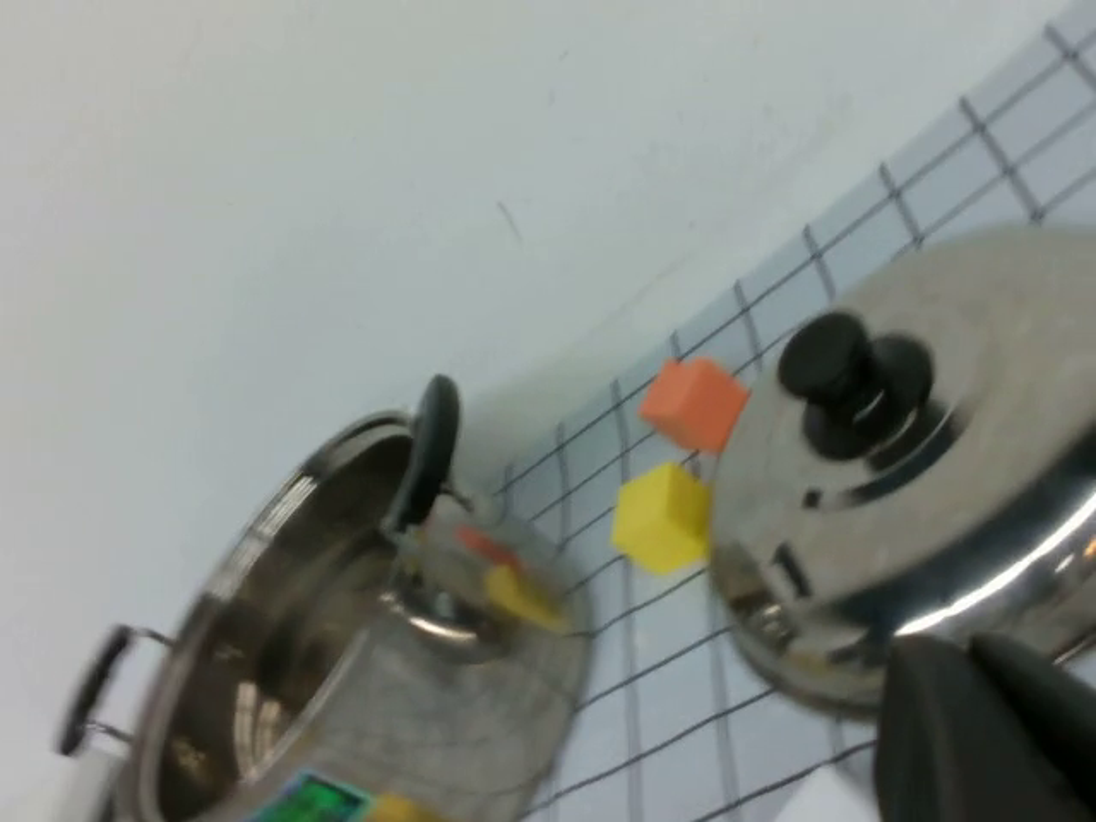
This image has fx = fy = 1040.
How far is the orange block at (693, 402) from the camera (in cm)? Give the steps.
Actual size ≈ 4.7 cm
Edges: (673, 441), (715, 362)
Size in the image = √((715 − 673)² + (441 − 362)²) = 89 px
Distance = focal length × actual size / size in the image = 1040 × 4.7 / 89 = 54.9 cm
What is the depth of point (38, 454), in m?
0.673
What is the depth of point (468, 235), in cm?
58.1
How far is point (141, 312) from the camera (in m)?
0.607
